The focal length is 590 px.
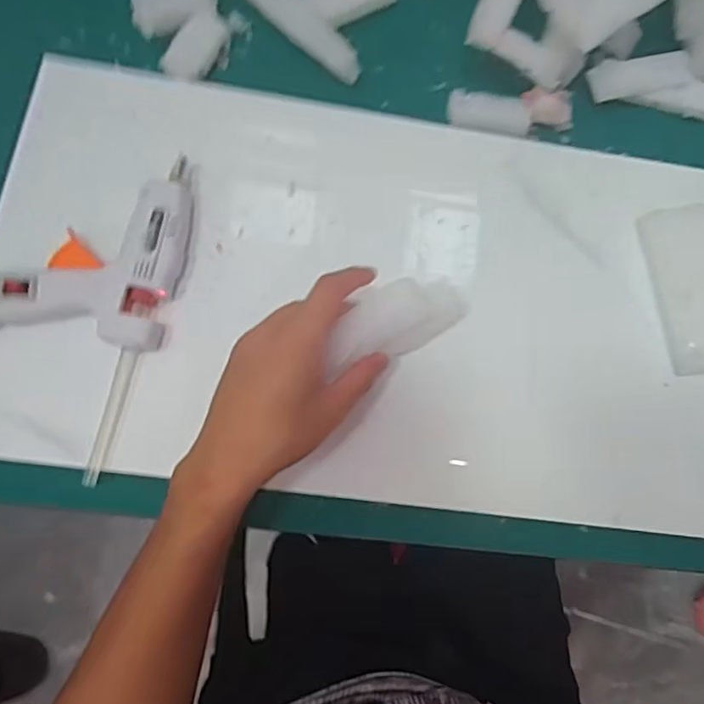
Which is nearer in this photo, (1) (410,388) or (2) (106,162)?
(1) (410,388)

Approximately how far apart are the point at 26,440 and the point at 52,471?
27 millimetres

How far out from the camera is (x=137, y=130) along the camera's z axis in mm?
485

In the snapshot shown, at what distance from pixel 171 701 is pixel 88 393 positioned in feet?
0.66

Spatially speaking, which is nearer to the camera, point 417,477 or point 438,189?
point 417,477

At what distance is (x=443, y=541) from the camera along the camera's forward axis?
43.0cm

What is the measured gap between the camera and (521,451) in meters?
0.40

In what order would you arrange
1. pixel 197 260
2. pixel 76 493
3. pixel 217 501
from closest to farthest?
pixel 217 501
pixel 76 493
pixel 197 260

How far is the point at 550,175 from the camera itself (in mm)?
468

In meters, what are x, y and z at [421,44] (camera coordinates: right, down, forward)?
(0.063, -0.252, 0.516)

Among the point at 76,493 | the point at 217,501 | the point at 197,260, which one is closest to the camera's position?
the point at 217,501

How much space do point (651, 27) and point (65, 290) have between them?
1.647 ft

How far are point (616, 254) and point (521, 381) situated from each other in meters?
0.13

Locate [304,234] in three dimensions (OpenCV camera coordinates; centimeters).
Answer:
(-3.1, -8.5, 46.2)

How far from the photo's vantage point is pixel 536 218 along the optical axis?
45.7 centimetres

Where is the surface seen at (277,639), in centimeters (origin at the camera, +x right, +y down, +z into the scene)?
(-6.2, 24.7, 49.7)

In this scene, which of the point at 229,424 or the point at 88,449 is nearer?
the point at 229,424

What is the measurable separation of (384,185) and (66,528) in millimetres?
1125

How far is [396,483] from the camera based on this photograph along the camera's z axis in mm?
415

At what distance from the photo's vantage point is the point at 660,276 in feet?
1.39

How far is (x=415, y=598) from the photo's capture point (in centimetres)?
53.2

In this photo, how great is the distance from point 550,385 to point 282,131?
0.937 feet

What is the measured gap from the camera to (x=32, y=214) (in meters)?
0.46
